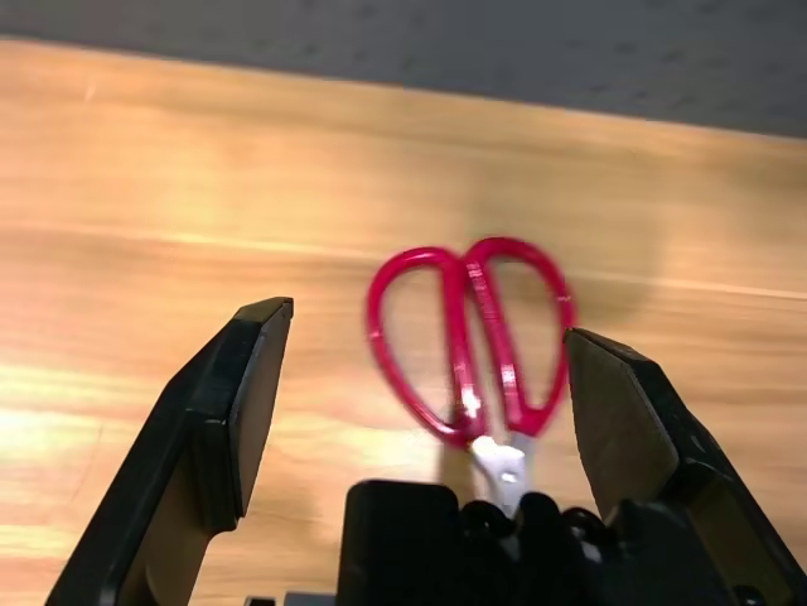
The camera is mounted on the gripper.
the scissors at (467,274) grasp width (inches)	3.5
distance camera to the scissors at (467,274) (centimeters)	21.3
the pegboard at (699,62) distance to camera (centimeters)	24.0
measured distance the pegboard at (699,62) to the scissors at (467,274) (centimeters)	16.0
